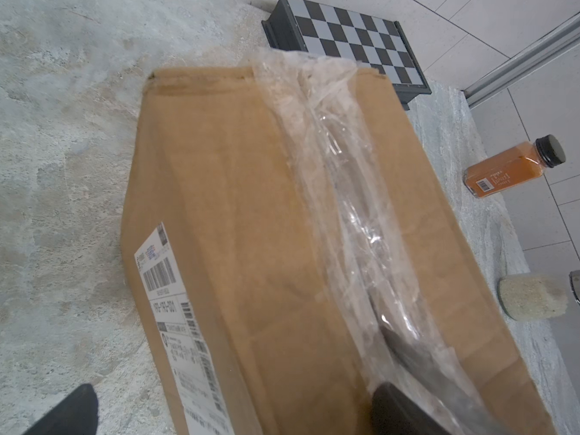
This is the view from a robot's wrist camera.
what depth is the spot at x=302, y=134 at
In inches, please.
Answer:
Looks like 4.5 inches.
How far away does the spot at x=218, y=202 sit from the point where this was shot in inches?
Answer:
I'd estimate 3.4 inches.
Guess how far the spot at x=279, y=239 is from the lens. In inches, please.
Answer:
About 3.7 inches.
Would the spot at x=182, y=334 be farther from the viewpoint than the spot at x=564, y=4? (yes/no)
Answer:
no
How far does the spot at x=359, y=30 lie from the point of view of this shot in inches?
Answer:
I'd estimate 17.4 inches.
